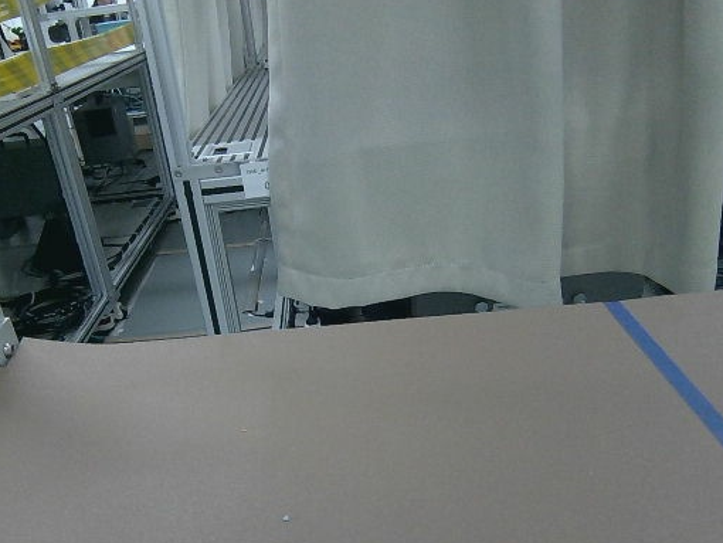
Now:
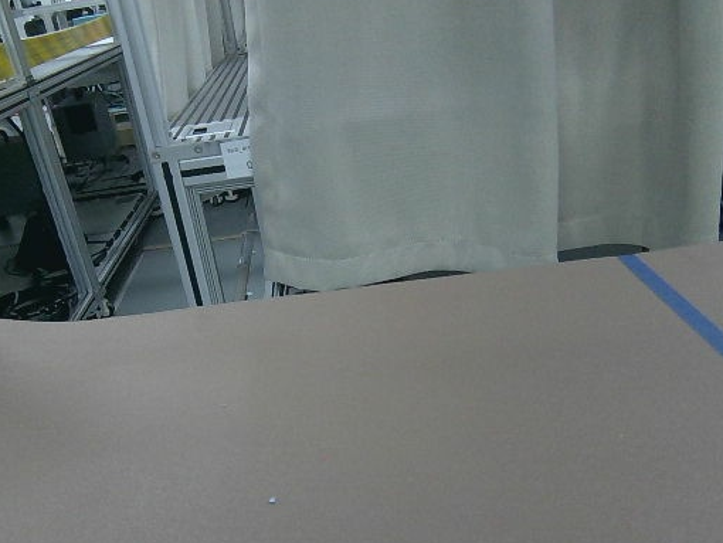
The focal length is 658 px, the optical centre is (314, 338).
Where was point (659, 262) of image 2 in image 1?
[641, 311]
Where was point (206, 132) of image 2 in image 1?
[226, 152]
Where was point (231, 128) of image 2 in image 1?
[251, 149]
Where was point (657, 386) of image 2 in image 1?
[626, 428]
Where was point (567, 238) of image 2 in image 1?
[570, 265]
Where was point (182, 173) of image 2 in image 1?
[202, 192]
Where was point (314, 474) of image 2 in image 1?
[322, 496]
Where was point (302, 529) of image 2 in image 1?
out of view
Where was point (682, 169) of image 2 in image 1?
[683, 203]
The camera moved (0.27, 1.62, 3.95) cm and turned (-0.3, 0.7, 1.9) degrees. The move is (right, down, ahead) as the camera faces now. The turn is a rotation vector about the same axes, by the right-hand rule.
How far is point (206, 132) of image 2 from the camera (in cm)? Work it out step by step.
In image 1: (226, 152)
Lens distortion: small
Without the rotation = (226, 152) rotated by (0.3, -0.7, -1.9) degrees = (211, 151)
Parallax in y = 151 - 132 = 19 px
Pixels from centre = 151 - 338 = -187 px
Depth = (focal length * move down - pixels from centre * move ahead) / parallax = (658 * 1.62 - (-187) * 3.95) / 19 = (1065.96 - (-738.65)) / 19 = 1804.61 / 19 = 95.0 cm
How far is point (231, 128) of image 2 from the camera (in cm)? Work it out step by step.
In image 1: (251, 149)
Lens distortion: small
Without the rotation = (251, 149) rotated by (0.3, -0.7, -1.9) degrees = (236, 147)
Parallax in y = 147 - 128 = 19 px
Pixels from centre = 147 - 338 = -191 px
Depth = (focal length * move down - pixels from centre * move ahead) / parallax = (658 * 1.62 - (-191) * 3.95) / 19 = (1065.96 - (-754.45)) / 19 = 1820.41 / 19 = 95.8 cm
